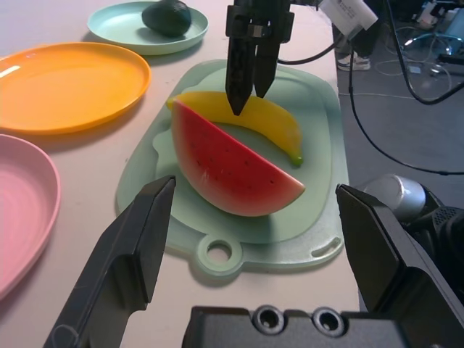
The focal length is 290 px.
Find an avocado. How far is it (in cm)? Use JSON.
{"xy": [168, 17], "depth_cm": 46.6}
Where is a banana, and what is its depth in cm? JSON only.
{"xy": [262, 116], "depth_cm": 33.0}
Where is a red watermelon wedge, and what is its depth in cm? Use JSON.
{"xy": [239, 181], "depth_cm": 22.5}
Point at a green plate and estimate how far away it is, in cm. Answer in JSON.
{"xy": [118, 25], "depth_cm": 50.4}
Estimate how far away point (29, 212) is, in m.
0.242
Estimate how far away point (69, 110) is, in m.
0.335
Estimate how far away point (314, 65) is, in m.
0.467
